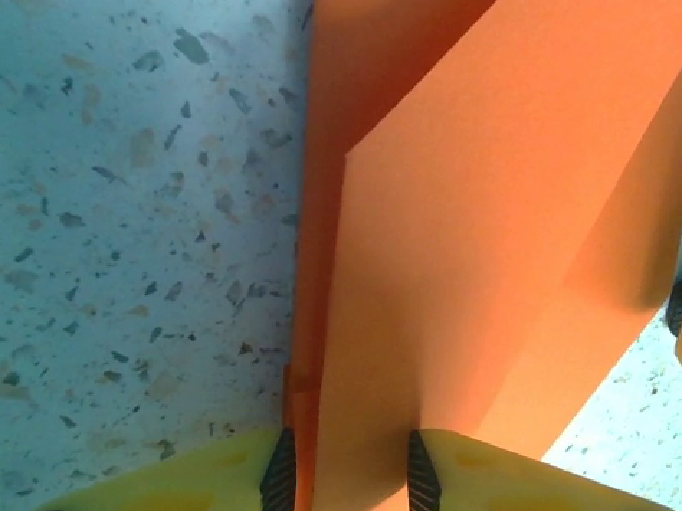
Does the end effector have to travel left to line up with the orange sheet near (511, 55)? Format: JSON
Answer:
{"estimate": false}
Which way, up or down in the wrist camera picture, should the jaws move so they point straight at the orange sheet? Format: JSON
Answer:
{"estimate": "up"}
